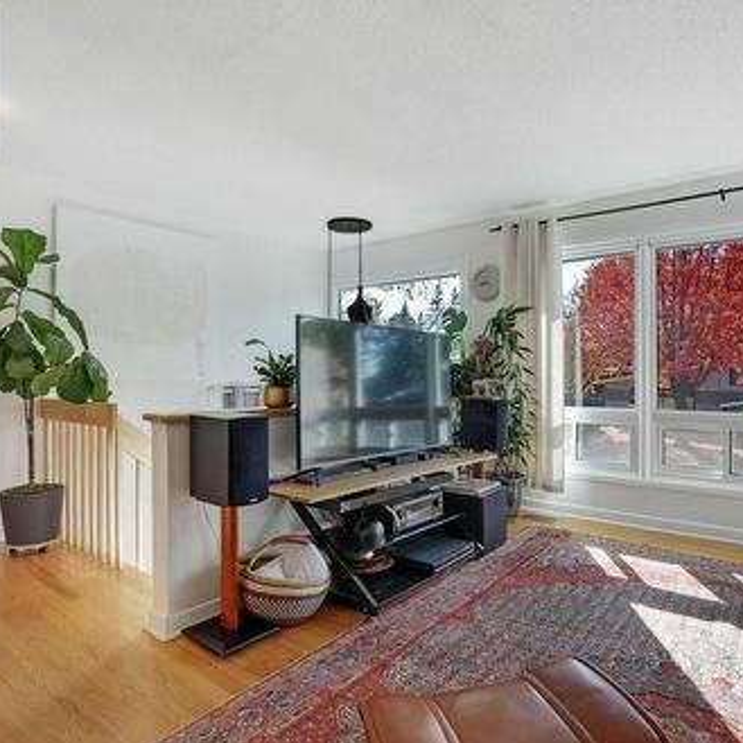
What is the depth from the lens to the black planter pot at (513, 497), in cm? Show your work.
Opposite edges: (509, 474), (518, 516)
Actual size parallel to the image plane ≈ 31.7 cm
Size in the image = √((518 - 509)² + (516 - 474)²) = 43 px
Focal length ≈ 530 px
Distance = focal length × actual size / size in the image = 530 × 31.7 / 43 = 390.7 cm
